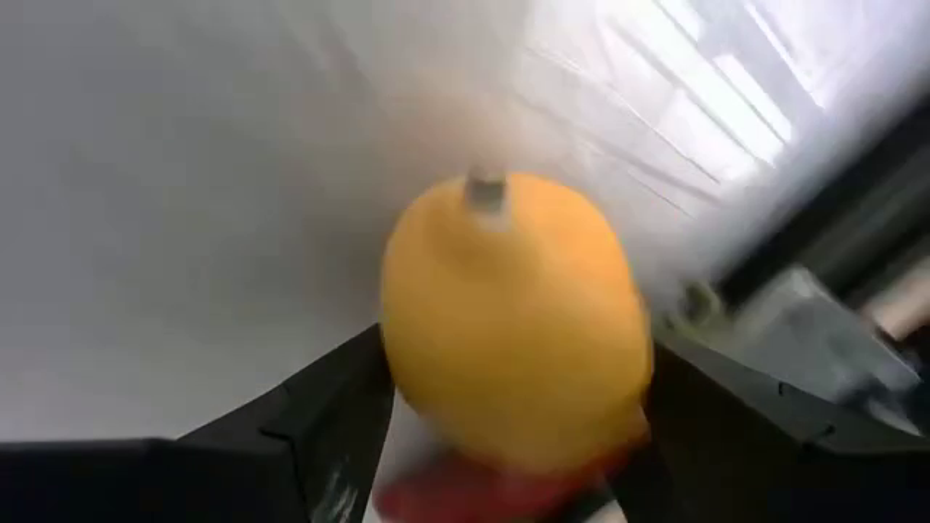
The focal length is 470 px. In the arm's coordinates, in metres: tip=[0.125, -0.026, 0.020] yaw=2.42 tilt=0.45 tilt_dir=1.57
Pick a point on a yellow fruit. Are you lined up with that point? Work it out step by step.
Yellow fruit: pixel (516, 320)
Spot straight below the gripper: (479, 273)
Error right in the image ≈ -0.008 m (as if seen from straight overhead; perspective puts the point's pixel right of the landing spot)
Error up in the image ≈ 0.027 m (as if seen from straight overhead; perspective puts the point's pixel below the landing spot)
Image right, in the arm's axes = (cos(yaw), sin(yaw)) = (cos(2.42), sin(2.42)) = (-0.751, 0.661)
Image up, in the arm's axes = (-sin(yaw), cos(yaw)) = (-0.661, -0.751)
Move = error right × image right + error up × image up = -0.008 × (-0.751, 0.661) + 0.027 × (-0.661, -0.751) = (-0.012, -0.026) m
Target = tip + move = (0.125, -0.026) + (-0.012, -0.026) = (0.113, -0.052) m
Distance to move = √((-0.012)² + (-0.026)²) = 0.029 m
Lined up (within 0.02 m)? 0.029 ≥ 0.02, so no
